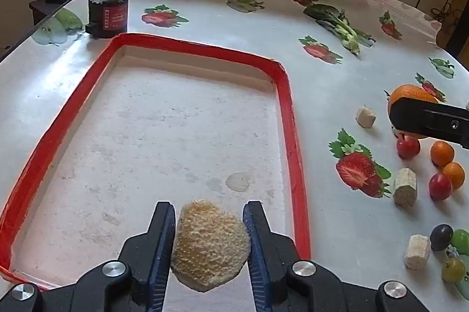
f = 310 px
Report the depth value at the red-rimmed tray. Answer: I'd say 20 centimeters.
Does the pale rough fruit at [213, 241] have a width larger than 1 centimeter? Reply YES or NO. Answer: YES.
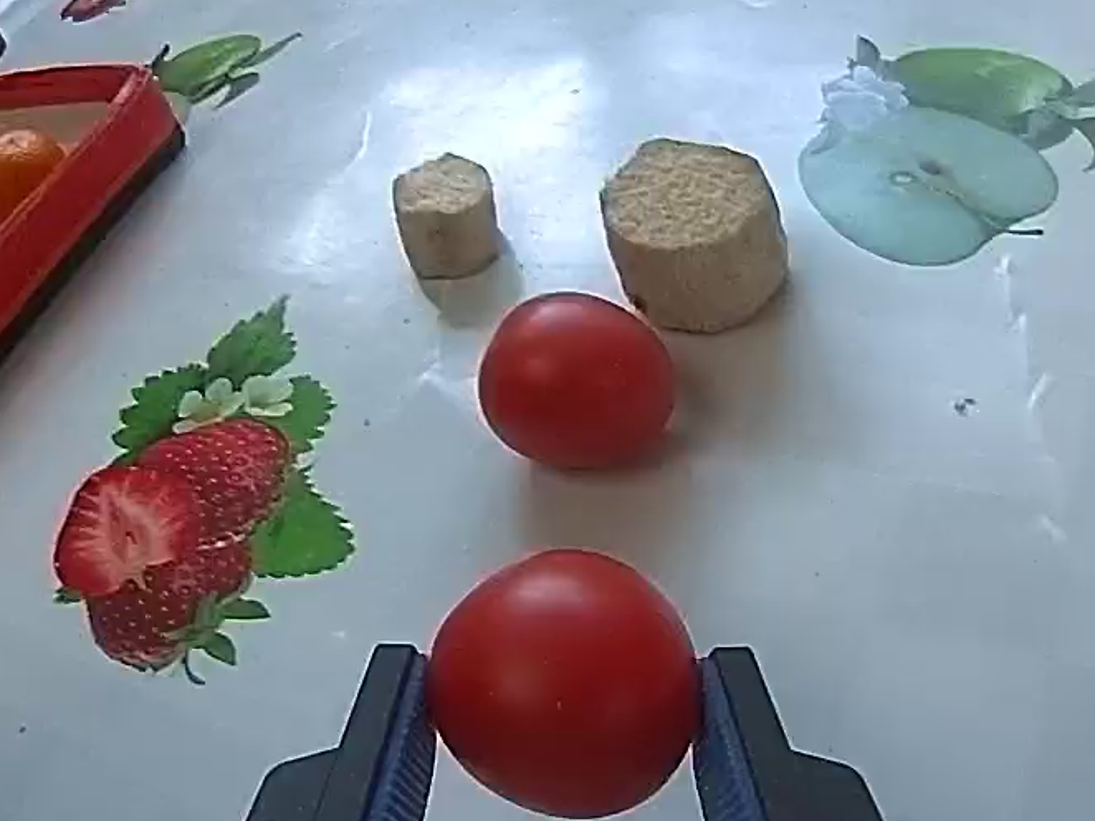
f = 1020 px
Report the depth value at the smooth red round tomato at [561, 674]. Answer: I'd say 11 centimeters.
Does the smooth red round tomato at [561, 674] have a width larger than 5 centimeters? Reply YES or NO. Answer: NO.
